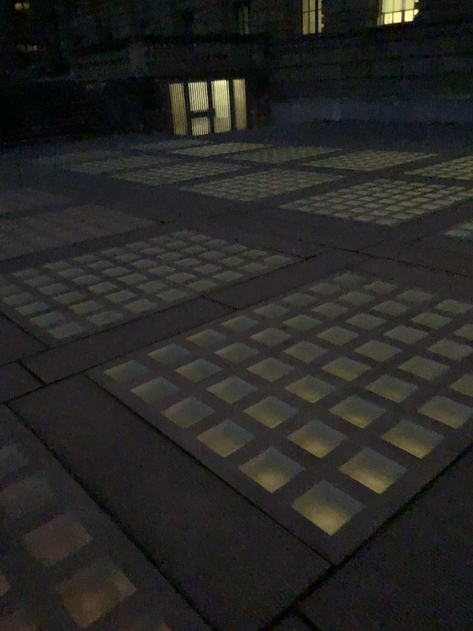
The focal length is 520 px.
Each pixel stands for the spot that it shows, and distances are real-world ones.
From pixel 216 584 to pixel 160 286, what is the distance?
2.60 m

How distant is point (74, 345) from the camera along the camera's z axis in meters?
3.05

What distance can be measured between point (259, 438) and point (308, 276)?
1.98 metres

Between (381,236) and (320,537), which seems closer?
(320,537)

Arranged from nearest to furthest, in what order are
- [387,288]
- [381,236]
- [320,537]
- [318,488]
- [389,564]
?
[389,564] < [320,537] < [318,488] < [387,288] < [381,236]

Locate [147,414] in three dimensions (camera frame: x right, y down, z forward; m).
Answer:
(-0.39, 0.47, 2.35)

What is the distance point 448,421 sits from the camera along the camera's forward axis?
2.18 meters

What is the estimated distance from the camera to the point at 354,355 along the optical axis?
277cm

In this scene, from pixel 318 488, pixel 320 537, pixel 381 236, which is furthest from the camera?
pixel 381 236

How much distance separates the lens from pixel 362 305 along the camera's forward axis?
3.36 metres

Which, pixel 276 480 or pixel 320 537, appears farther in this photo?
pixel 276 480

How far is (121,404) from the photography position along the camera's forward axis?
2439 millimetres

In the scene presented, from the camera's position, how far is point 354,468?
1964 millimetres

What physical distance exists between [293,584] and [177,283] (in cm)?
267

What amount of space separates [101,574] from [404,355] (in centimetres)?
180

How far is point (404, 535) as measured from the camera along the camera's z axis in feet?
5.46

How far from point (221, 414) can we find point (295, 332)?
895mm

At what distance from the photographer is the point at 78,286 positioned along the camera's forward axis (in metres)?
3.97

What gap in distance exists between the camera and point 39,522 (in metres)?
1.80

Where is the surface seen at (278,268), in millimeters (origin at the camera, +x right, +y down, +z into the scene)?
(336, -313, 4109)

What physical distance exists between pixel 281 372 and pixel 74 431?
1023 millimetres

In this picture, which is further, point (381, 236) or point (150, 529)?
point (381, 236)

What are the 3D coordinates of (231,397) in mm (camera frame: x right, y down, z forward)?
(-18, 413, 2459)
